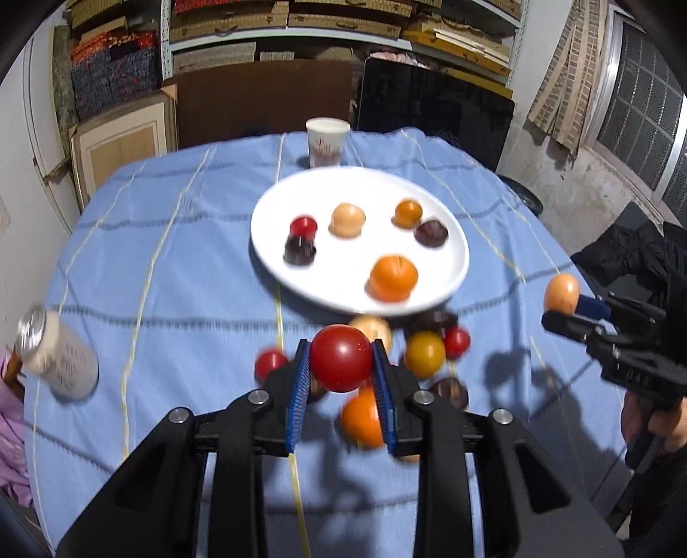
The straight-line distance between the surface at x=462, y=137 and the surface at x=233, y=185 is 1.412 metres.
Relative to the camera, the surface at x=245, y=340 sits at a depth of 0.226 metres.
Seen from the camera, of the surface at x=281, y=433 and the surface at x=416, y=108 the further one is the surface at x=416, y=108.
